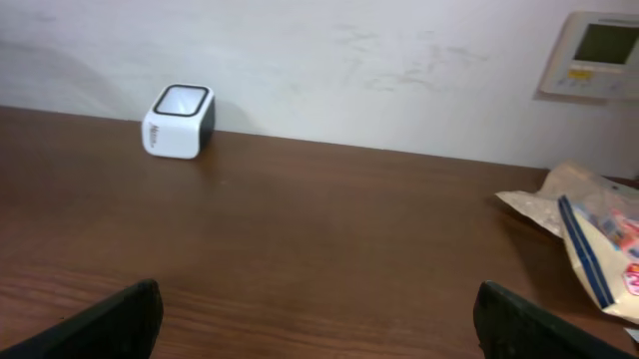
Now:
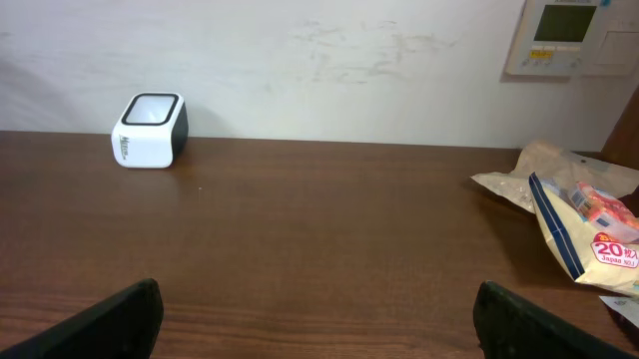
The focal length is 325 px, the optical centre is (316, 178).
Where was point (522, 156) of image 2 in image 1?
[550, 177]
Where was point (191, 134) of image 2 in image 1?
[217, 127]
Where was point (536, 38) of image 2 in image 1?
[576, 57]
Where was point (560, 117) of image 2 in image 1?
[594, 140]
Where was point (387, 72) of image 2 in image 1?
[417, 81]
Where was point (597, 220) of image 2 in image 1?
[629, 250]
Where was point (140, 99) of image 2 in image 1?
[172, 89]
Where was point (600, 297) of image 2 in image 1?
[626, 329]
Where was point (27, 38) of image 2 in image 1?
[73, 25]
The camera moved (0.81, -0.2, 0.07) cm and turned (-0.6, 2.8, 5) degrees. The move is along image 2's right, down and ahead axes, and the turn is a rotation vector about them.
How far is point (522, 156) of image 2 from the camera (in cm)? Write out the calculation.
Same point in image 1: (550, 177)
Lens distortion: small
With the camera's turn undone = (550, 177) rotated by (0.6, -2.8, -5) degrees = (526, 155)
Disparity in x = 526 - 522 = 4 px, too small to triangulate
Depth ≈ 53.3 cm
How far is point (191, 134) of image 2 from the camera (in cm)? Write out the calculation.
Same point in image 1: (217, 127)
Lens distortion: small
With the camera's turn undone = (217, 127) rotated by (0.6, -2.8, -5) degrees = (195, 132)
Disparity in x = 195 - 191 = 4 px, too small to triangulate
Depth ≈ 63.0 cm
